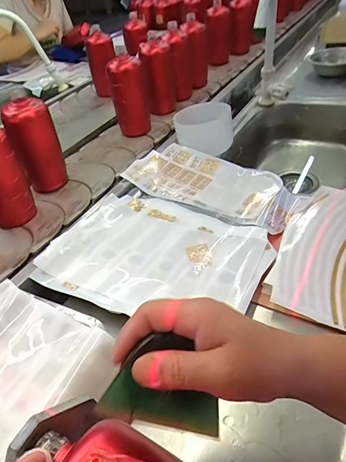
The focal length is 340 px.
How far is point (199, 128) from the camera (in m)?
0.731
